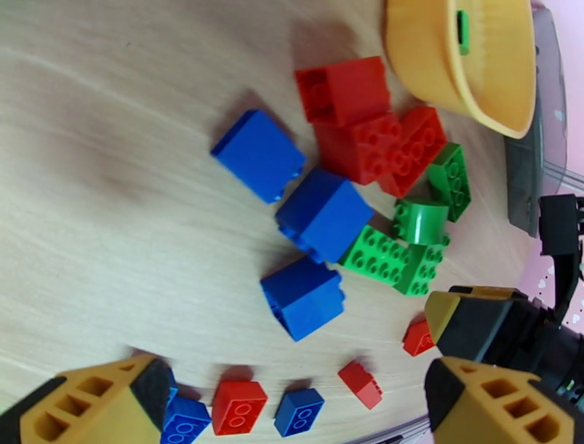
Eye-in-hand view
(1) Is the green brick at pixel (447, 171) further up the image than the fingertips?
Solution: yes
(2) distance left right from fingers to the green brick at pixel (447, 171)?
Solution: 12.0 cm right
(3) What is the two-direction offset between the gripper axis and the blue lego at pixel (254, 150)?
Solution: 2.1 cm left, 5.2 cm up
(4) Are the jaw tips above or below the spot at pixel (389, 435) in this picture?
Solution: above
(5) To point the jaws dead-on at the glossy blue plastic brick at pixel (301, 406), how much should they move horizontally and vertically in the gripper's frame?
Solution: 0.4 cm right, 15.2 cm down
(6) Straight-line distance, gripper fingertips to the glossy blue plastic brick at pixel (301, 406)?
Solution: about 16.9 cm
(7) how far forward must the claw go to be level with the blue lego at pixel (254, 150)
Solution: about 8.6 cm
